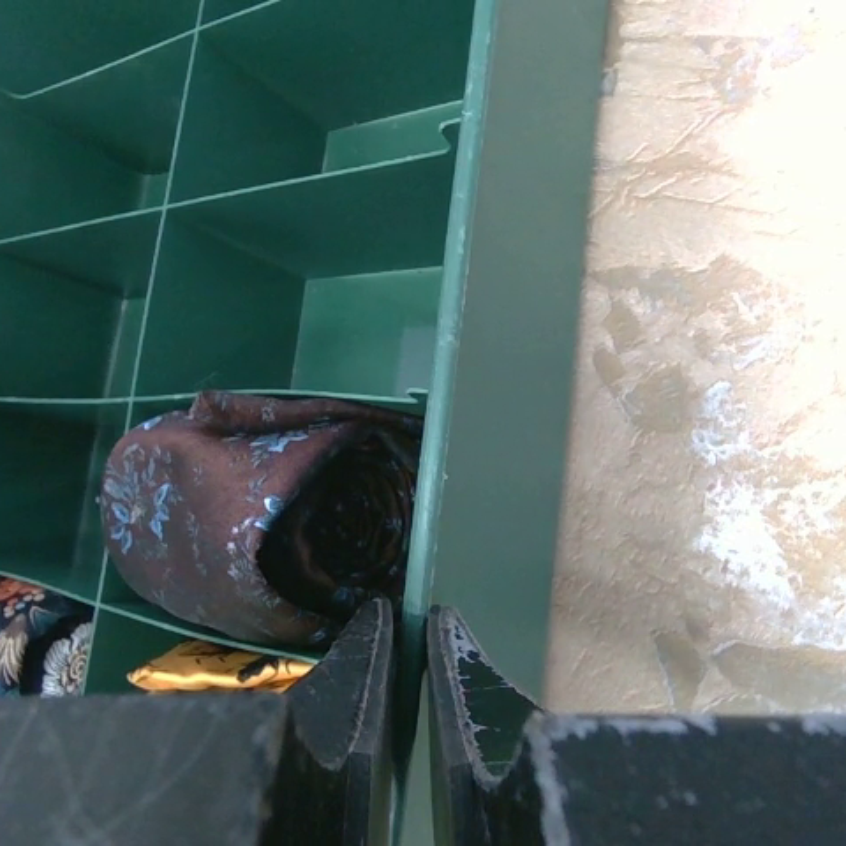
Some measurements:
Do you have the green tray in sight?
yes
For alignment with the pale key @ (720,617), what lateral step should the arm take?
not found
